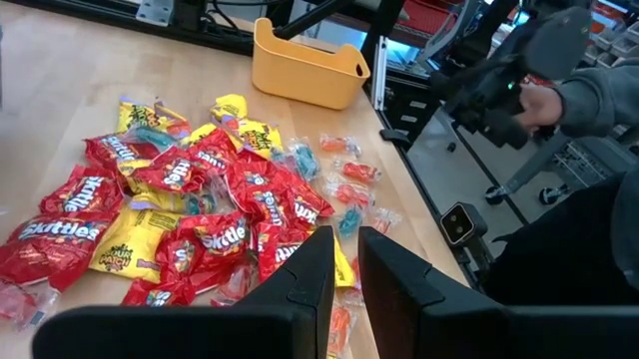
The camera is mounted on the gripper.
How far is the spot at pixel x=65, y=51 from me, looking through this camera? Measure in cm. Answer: 45.5
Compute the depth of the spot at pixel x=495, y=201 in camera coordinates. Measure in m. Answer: 2.137
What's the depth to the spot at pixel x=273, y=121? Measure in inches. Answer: 20.0
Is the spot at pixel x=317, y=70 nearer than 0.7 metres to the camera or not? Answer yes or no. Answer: Yes.
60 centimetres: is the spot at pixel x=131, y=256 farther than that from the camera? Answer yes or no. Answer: No.
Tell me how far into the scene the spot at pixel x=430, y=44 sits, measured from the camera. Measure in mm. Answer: 2489
